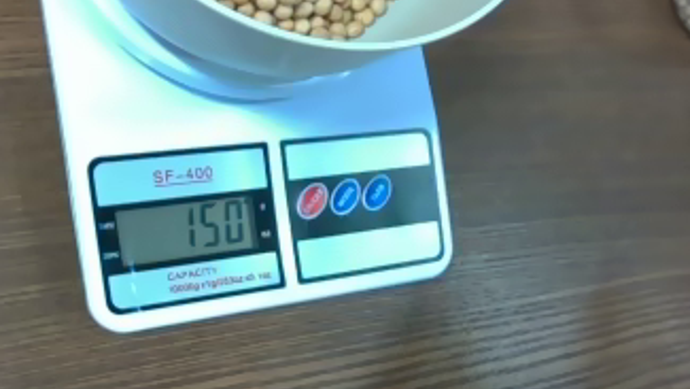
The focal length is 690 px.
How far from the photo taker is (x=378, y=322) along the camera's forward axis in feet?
0.958

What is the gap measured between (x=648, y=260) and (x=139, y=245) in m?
0.258

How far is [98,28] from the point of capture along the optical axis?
0.242 metres

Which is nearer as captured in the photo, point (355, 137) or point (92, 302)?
point (92, 302)

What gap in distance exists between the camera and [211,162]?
254mm

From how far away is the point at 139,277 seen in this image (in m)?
0.237

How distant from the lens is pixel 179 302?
24.2 centimetres

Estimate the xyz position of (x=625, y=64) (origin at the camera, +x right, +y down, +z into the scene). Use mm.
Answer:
(144, -66, 387)

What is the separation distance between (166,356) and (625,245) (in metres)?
0.235

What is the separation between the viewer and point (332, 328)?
28.2 centimetres

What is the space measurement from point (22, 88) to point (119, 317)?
95mm

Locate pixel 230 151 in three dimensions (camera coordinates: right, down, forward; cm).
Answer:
(-4.3, -1.6, 25.7)

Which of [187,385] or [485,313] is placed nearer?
[187,385]

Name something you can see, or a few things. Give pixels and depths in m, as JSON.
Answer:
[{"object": "scale", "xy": [260, 230], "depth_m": 0.261}]

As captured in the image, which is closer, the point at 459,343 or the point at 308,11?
the point at 308,11

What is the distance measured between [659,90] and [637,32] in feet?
0.107

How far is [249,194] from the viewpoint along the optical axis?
260 mm

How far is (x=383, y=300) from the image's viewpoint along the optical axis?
29.5 centimetres
